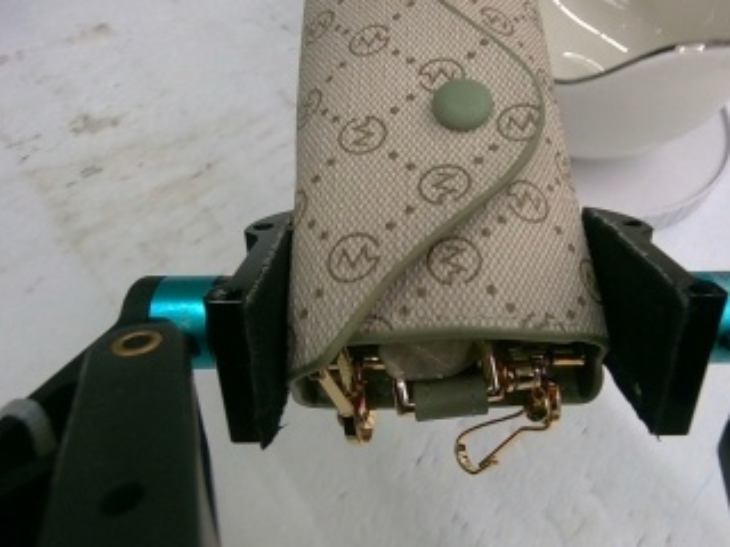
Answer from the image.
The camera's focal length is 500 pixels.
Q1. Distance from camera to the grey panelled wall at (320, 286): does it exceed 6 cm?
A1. I don't see any grey panelled wall in this image.

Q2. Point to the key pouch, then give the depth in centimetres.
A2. (434, 192), 9 cm

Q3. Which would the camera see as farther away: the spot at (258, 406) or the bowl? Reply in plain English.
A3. The bowl is farther.

